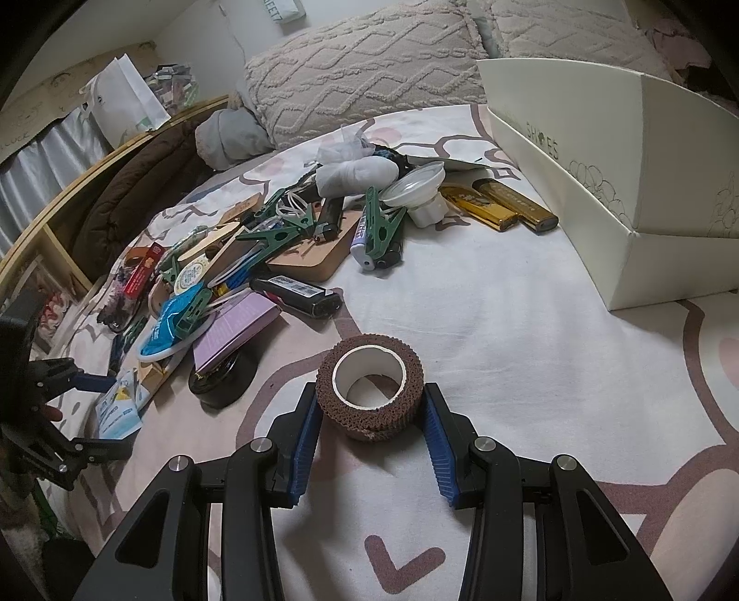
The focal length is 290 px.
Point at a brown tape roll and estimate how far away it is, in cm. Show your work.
Pixel: (363, 355)
Edges: (316, 387), (422, 387)
Size in pixels = 422 - 316 = 106 px
Real size ≈ 4.1 cm
Distance = focal length * real size / size in pixels = 290 * 4.1 / 106 = 11.2 cm
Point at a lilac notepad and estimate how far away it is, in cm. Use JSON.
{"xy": [242, 320], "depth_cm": 16.8}
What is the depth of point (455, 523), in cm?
7.6
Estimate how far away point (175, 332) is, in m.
0.16
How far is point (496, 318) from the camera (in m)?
0.13
